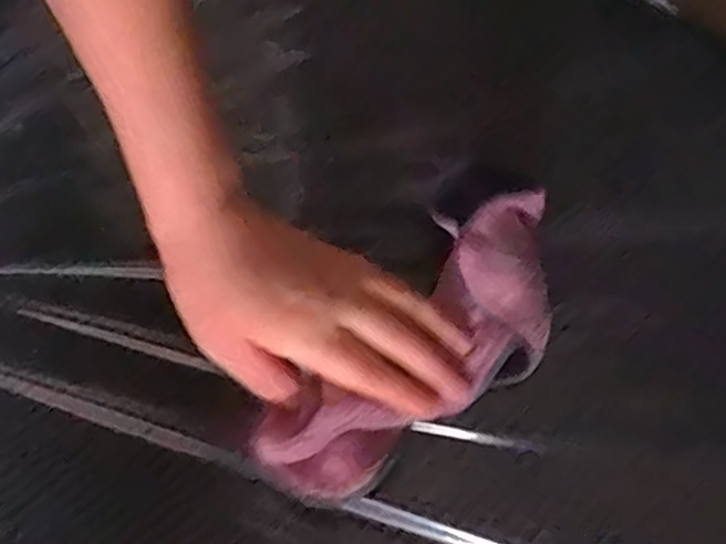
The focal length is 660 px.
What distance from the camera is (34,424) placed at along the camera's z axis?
1.141 ft

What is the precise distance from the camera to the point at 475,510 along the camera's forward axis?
0.322 meters

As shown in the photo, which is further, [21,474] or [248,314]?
[21,474]

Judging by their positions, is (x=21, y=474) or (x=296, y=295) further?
(x=21, y=474)

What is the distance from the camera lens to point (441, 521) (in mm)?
318

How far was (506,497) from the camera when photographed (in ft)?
1.070

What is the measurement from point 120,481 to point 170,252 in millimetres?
122

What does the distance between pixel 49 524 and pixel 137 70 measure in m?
0.225

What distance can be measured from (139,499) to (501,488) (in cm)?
18.0

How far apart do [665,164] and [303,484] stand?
0.535m

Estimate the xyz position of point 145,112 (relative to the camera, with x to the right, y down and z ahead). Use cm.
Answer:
(-9.6, -7.1, 29.2)

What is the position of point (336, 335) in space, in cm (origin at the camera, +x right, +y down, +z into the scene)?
(-1.2, 3.0, 31.4)

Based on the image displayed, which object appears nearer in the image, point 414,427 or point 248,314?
point 248,314

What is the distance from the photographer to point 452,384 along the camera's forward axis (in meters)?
0.339

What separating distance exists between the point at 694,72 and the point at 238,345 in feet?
1.530

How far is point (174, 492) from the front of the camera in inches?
12.94

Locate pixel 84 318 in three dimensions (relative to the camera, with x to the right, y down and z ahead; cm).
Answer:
(-15.9, 2.7, 37.8)

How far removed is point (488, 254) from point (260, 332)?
0.127 metres

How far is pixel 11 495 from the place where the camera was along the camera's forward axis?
1.102 feet

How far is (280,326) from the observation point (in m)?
0.301

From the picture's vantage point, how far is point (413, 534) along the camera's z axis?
1.015 feet
